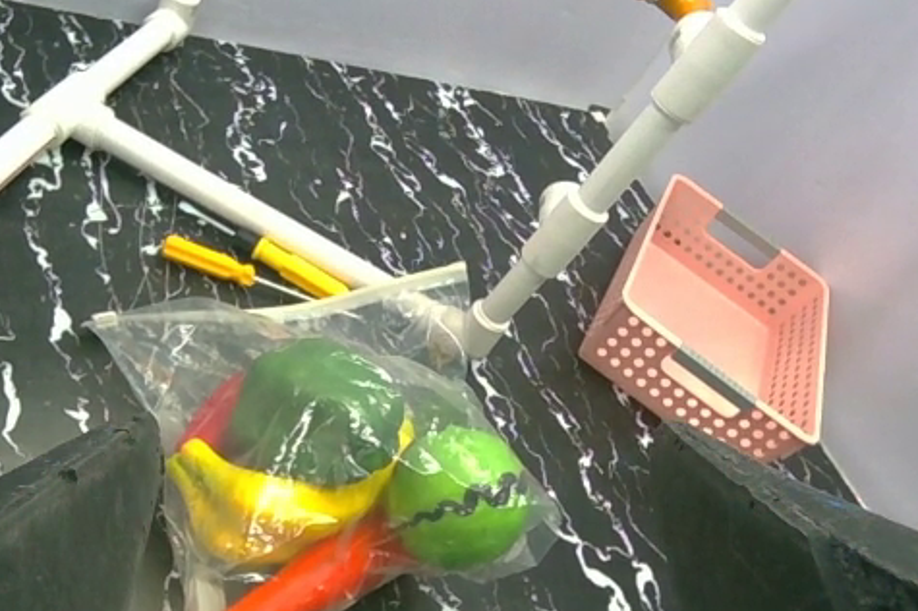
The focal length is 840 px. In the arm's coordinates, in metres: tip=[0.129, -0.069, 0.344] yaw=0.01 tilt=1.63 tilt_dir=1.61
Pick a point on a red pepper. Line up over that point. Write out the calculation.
Red pepper: pixel (358, 557)
Where the gripper would land: below the image
Offset right in the image ≈ 0.106 m
Offset up in the image ≈ 0.135 m
Image right, in the arm's axes = (cos(yaw), sin(yaw)) = (cos(0.01), sin(0.01)) = (1.000, 0.010)
Image up, in the arm's axes = (-sin(yaw), cos(yaw)) = (-0.010, 1.000)
Move = offset right × image right + offset up × image up = 0.106 × (1.000, 0.010) + 0.135 × (-0.010, 1.000) = (0.105, 0.136) m
Target = tip + move = (0.129, -0.069) + (0.105, 0.136) = (0.234, 0.067) m
Distance to move = √(0.105² + 0.136²) = 0.172 m
Already lined up (within 0.02 m)? 0.172 ≥ 0.02, so no
